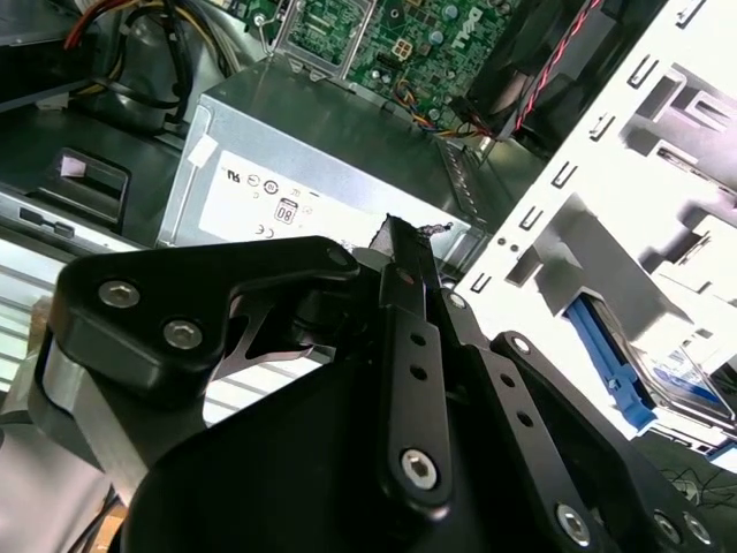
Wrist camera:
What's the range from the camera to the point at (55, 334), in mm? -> About 73 millimeters.
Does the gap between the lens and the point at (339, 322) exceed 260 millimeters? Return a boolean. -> False
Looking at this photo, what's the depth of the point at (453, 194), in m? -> Estimated at 0.240 meters.
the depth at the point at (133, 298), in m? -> About 0.075 meters from the camera.
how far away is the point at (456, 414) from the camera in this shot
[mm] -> Approximately 88 millimeters.
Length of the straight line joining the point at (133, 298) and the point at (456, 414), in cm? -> Roughly 6.2 centimeters in a straight line.
